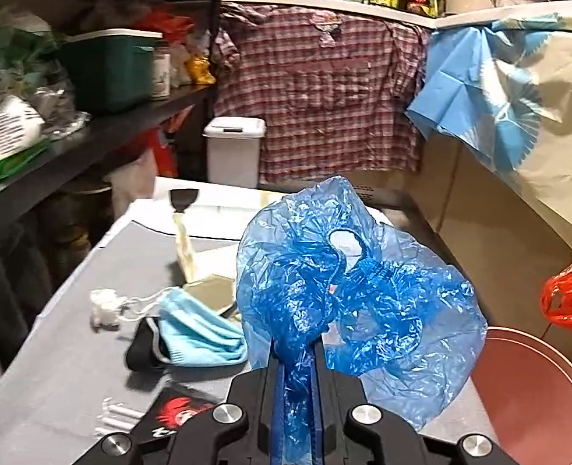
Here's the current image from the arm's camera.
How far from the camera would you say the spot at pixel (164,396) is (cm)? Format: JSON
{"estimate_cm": 27.1}
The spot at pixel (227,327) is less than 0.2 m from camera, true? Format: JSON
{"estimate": false}
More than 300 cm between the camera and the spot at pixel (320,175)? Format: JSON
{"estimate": false}
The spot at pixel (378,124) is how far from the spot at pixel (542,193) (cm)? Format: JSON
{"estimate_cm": 84.8}
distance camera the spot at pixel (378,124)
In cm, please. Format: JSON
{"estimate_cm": 129.1}
